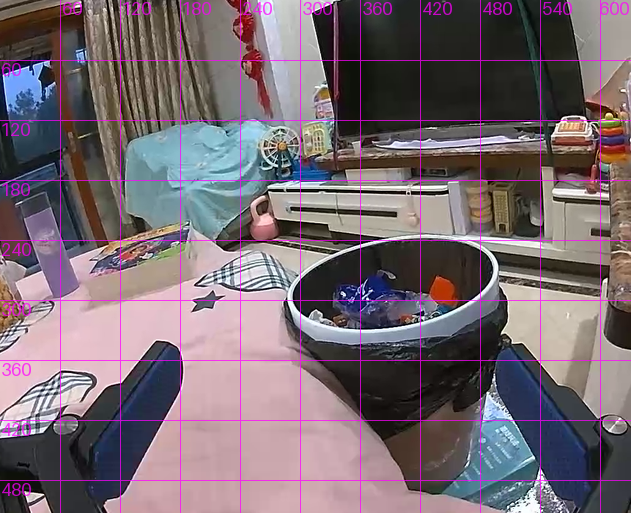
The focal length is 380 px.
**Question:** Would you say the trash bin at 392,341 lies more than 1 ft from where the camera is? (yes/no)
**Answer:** no

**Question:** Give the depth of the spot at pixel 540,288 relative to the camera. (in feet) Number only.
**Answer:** 3.5

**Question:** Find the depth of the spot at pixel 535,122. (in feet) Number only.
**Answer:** 3.7

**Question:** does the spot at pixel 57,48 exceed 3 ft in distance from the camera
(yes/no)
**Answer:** yes

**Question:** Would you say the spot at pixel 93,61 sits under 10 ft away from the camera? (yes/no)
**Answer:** yes

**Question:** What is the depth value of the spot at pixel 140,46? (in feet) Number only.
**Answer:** 7.6

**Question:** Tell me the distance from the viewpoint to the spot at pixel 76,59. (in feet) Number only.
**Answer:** 7.1

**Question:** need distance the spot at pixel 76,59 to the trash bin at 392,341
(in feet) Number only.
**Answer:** 10.2

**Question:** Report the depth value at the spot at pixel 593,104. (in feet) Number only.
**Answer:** 3.1

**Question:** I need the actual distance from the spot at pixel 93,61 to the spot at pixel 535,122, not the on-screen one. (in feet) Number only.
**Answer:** 9.0

